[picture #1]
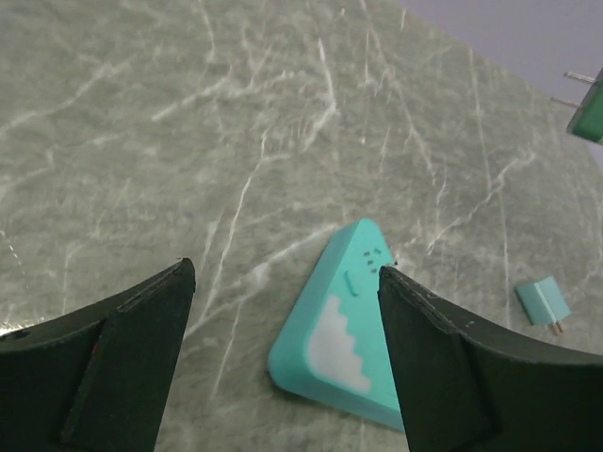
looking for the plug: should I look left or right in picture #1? Right.
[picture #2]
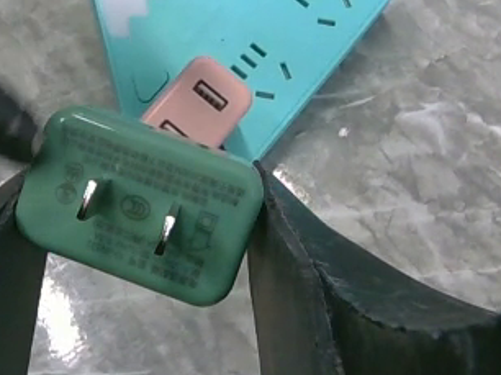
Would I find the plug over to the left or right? Left.
